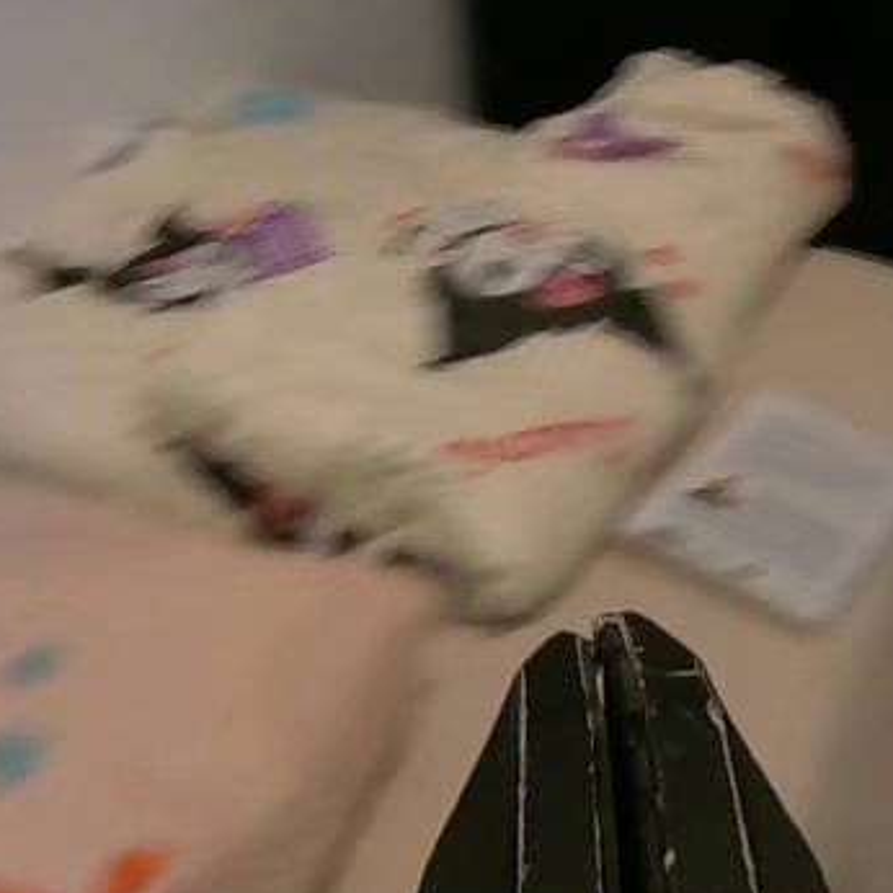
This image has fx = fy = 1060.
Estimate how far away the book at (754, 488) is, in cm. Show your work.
Actual size ≈ 16.0 cm
Endpoints: (686, 454), (880, 551)
Apparent size = √((880 − 686)² + (551 − 454)²) = 217 px
Distance from the camera = focal length × actual size ÷ apparent size = 1060 × 16.0 ÷ 217 = 78.2 cm
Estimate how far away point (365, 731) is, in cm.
55.2
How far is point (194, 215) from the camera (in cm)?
103.7
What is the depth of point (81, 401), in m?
0.819
